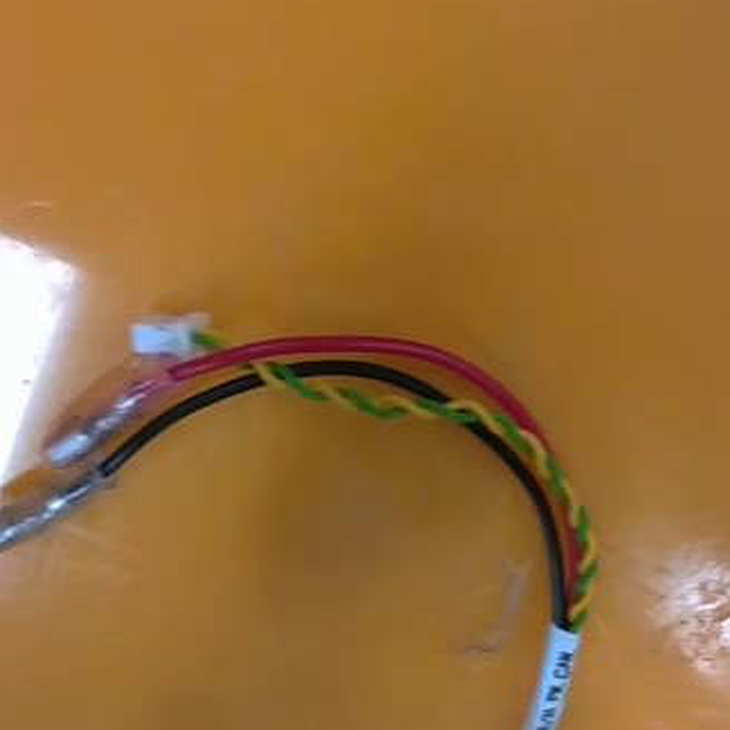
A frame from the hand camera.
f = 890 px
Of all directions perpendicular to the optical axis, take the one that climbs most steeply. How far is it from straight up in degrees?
66
